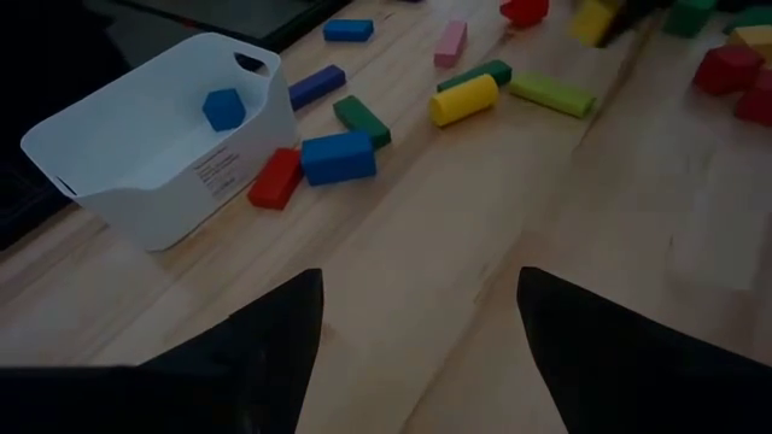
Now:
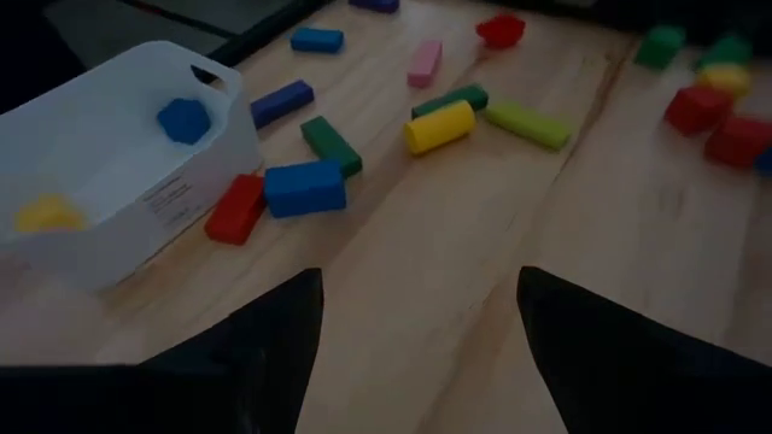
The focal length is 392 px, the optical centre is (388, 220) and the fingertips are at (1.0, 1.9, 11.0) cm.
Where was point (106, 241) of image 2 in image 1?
[164, 203]
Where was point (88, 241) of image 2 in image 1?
[149, 203]
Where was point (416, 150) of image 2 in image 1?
[442, 121]
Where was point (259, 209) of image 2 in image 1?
[297, 178]
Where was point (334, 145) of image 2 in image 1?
[364, 119]
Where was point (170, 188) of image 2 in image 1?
[217, 159]
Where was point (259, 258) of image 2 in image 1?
[296, 222]
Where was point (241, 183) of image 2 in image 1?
[280, 156]
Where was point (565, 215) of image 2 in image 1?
[586, 177]
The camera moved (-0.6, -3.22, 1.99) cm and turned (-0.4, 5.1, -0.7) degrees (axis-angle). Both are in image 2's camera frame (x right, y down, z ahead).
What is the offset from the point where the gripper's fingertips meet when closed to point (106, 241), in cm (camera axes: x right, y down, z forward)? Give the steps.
In image 1: (164, 203)
Lens distortion: small
Corrected for the turn = (164, 203) rotated by (0.4, -5.1, 0.7) degrees = (115, 196)
Disparity in y = 196 - 241 = -45 px
Pixels from centre = 196 - 220 = -24 px
Depth = (focal length * move down - pixels from centre * move ahead) / disparity = (392 * (-3.22) - (-24) * 1.99) / (-45) = (-1262.24 - (-47.76)) / (-45) = -1214.48 / (-45) = 27.0 cm
Right of the camera ≈ -19.7 cm
Down from the camera ≈ 1.5 cm
Offset = (right, down, depth) - fingertips = (-19.7, 1.5, 27.0) - (1.0, 1.9, 11.0) = (-20.7, -0.4, 16.0) cm
Between the fingers? no
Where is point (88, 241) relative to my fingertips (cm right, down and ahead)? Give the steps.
In image 1: (149, 203)
Lens distortion: small
Corrected for the turn = (149, 203) rotated by (0.4, -5.1, 0.7) degrees = (98, 196)
Disparity in y = 196 - 241 = -45 px
Pixels from centre = 196 - 220 = -24 px
Depth = (focal length * move down - pixels from centre * move ahead) / disparity = (392 * (-3.22) - (-24) * 1.99) / (-45) = (-1262.24 - (-47.76)) / (-45) = -1214.48 / (-45) = 27.0 cm
Right of the camera ≈ -21.0 cm
Down from the camera ≈ 1.5 cm
Offset = (right, down, depth) - fingertips = (-21.0, 1.5, 27.0) - (1.0, 1.9, 11.0) = (-22.0, -0.4, 16.0) cm
Between the fingers? no
